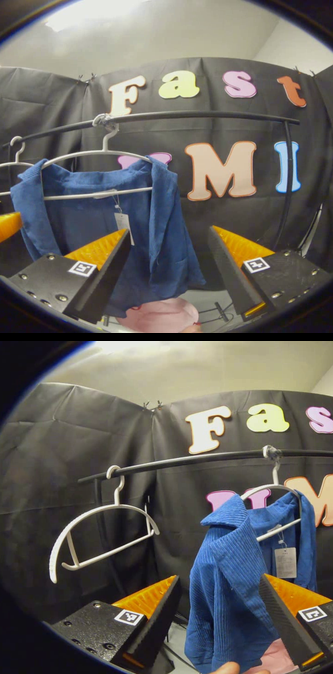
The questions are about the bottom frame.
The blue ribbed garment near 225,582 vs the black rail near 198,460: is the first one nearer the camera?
yes
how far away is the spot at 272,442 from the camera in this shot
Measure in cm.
around 60cm
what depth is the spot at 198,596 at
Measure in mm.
around 185mm
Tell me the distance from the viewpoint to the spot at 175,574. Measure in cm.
around 84cm
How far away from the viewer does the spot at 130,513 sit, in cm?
around 84cm
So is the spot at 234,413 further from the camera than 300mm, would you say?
yes
